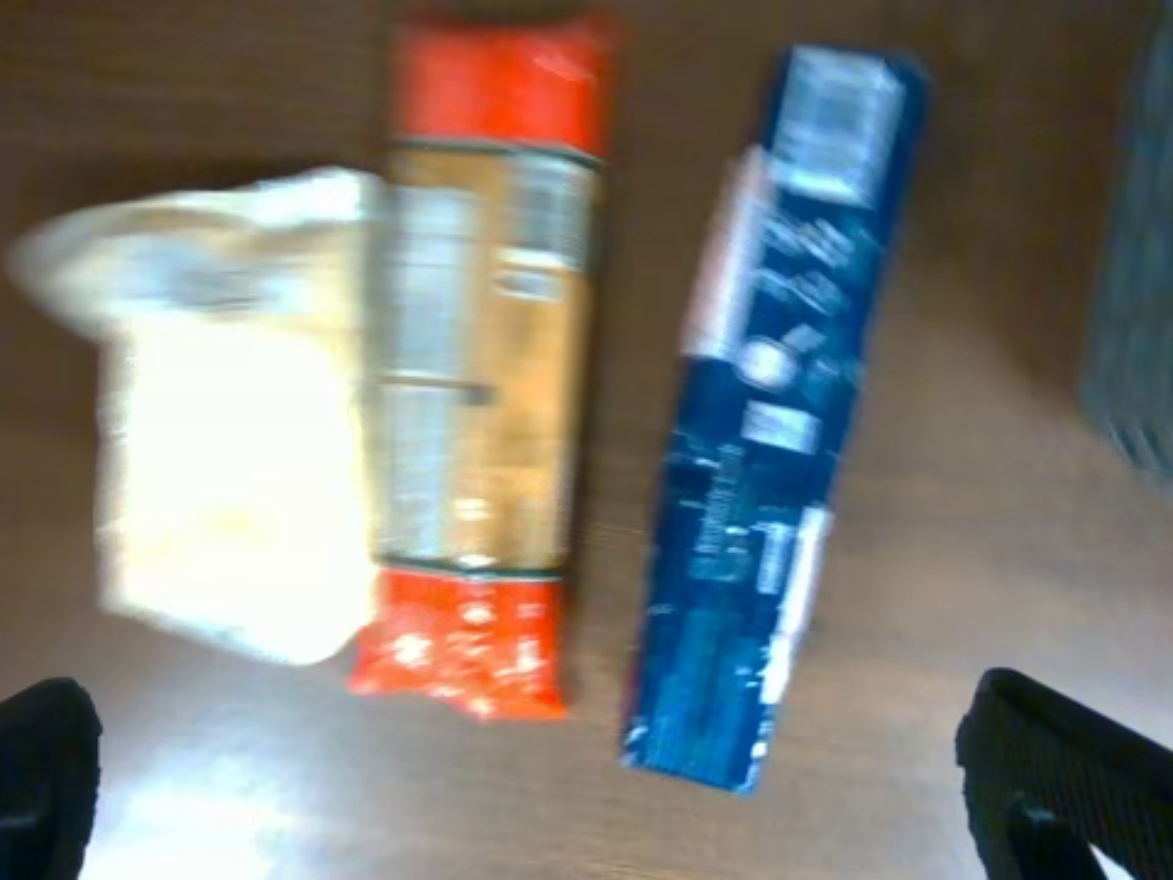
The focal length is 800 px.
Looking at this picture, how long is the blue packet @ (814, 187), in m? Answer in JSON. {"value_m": 0.268}
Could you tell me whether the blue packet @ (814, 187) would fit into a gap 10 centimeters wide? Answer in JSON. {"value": true}
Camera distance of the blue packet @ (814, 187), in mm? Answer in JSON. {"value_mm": 280}
